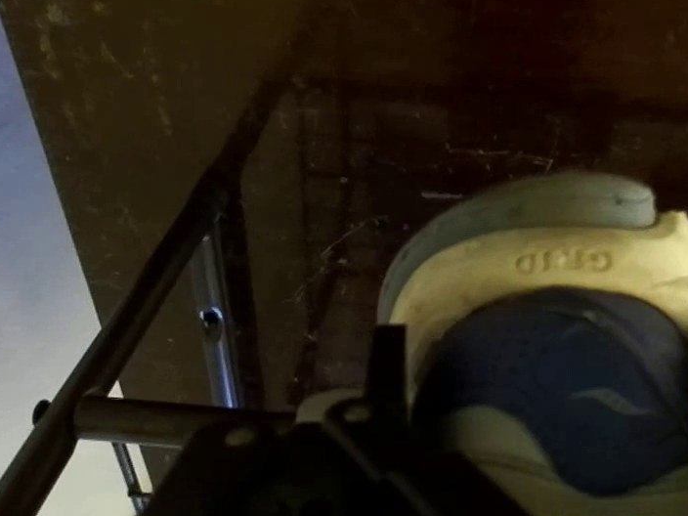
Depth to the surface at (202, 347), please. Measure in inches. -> About 16.8 inches.
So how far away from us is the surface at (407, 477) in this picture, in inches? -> Around 3.7 inches.
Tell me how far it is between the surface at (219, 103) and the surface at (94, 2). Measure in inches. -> My estimate is 2.4 inches.
